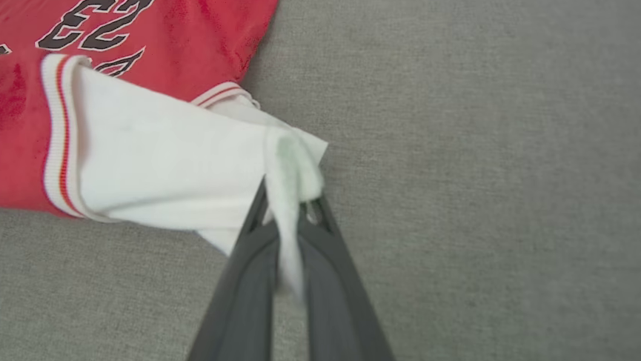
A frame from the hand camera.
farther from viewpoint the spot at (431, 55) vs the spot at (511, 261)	spot at (431, 55)
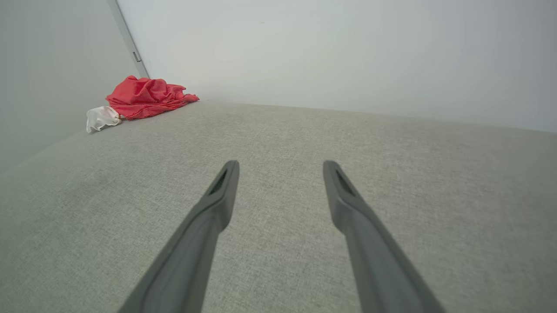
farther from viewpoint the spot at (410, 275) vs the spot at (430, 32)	spot at (430, 32)
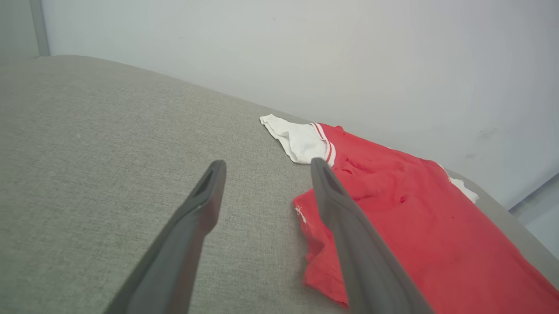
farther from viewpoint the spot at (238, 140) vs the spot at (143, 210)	spot at (238, 140)
